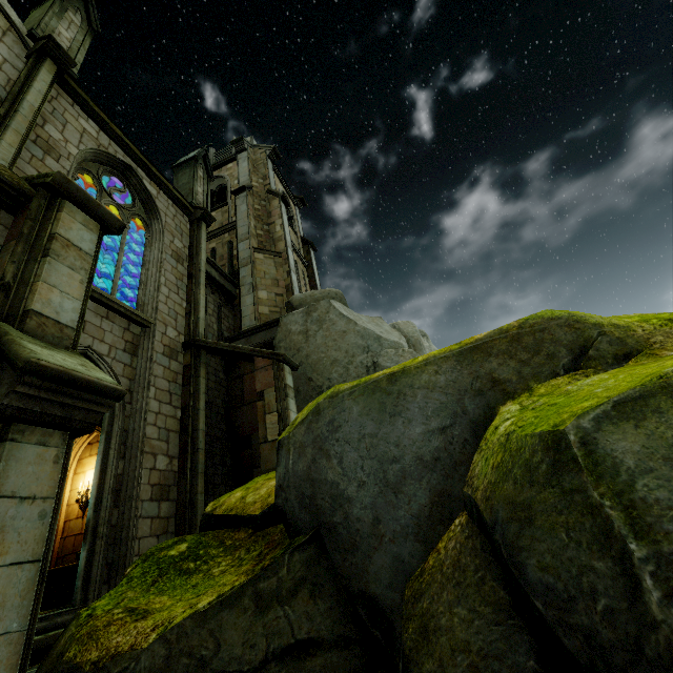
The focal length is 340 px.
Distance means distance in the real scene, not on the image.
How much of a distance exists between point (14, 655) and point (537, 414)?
3910 mm

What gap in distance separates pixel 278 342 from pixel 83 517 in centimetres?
786

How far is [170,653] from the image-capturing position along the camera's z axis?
2.60 m

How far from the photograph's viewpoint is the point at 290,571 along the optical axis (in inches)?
119

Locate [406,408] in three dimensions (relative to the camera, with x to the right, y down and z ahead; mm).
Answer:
(684, 704, 3289)

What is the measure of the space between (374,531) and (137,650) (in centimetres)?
203

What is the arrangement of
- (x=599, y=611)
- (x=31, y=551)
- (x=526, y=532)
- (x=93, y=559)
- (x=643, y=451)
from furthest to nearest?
(x=93, y=559)
(x=31, y=551)
(x=526, y=532)
(x=643, y=451)
(x=599, y=611)

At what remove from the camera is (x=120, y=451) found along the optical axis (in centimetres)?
796

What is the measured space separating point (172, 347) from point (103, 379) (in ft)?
25.1

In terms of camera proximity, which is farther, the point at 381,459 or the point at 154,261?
the point at 154,261

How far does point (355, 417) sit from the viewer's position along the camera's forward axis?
3.51 metres

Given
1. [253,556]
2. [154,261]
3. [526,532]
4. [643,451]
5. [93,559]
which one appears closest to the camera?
[643,451]

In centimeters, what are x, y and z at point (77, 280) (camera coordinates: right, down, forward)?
(-317, -69, 411)

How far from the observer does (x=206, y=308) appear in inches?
533

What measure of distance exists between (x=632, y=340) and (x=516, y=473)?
1610 millimetres

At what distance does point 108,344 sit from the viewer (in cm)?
866

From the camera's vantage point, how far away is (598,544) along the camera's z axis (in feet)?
4.25

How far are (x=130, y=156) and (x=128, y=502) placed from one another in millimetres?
10842

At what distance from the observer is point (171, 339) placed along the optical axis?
34.5 feet

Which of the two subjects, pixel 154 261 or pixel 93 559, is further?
pixel 154 261

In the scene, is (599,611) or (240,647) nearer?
(599,611)

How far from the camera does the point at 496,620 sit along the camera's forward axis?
5.97ft

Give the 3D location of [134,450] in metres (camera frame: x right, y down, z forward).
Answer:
(-4.94, 2.78, 8.21)
